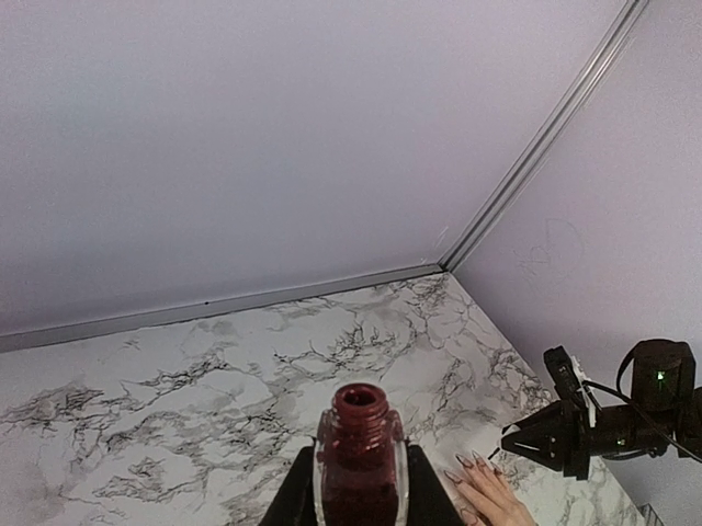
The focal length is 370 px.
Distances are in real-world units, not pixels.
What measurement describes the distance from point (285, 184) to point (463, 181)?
1.114 feet

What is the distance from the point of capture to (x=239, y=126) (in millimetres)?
305

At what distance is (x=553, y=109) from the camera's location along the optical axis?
593 mm

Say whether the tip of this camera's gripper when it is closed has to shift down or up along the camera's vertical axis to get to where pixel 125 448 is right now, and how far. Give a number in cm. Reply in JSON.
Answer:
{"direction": "down", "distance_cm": 10.8}

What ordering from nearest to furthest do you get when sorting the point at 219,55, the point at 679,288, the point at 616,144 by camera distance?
the point at 219,55 < the point at 679,288 < the point at 616,144

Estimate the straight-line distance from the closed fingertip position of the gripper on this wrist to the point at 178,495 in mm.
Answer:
270

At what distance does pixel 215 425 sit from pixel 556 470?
367 mm

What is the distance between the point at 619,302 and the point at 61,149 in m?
0.82

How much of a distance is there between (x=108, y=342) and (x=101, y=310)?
47 millimetres

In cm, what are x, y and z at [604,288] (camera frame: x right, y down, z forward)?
(46.5, 3.5, 59.2)

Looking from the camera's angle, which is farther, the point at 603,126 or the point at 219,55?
the point at 603,126

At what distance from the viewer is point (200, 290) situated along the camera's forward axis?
0.43 metres

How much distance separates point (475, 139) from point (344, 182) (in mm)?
236

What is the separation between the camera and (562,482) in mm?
465

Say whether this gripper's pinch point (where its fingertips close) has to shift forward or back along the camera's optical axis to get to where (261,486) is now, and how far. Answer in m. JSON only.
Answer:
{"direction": "forward", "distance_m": 0.209}

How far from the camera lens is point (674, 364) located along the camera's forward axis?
0.865 ft

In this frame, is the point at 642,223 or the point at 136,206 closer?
the point at 136,206

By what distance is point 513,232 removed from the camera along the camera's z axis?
714 mm

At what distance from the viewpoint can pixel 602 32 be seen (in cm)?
47.7

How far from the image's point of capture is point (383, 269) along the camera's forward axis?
681 mm

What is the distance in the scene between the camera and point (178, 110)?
25.7 centimetres

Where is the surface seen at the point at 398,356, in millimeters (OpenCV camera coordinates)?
(58, 124, 519)

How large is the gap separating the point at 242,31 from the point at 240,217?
0.667 ft

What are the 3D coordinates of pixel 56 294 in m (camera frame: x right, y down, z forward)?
(-0.311, 0.025, 0.294)

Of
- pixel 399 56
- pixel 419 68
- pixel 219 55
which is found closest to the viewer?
pixel 219 55

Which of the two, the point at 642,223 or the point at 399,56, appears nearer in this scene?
the point at 399,56

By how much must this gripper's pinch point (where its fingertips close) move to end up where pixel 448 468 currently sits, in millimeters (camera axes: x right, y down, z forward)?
(111, 195, 316)
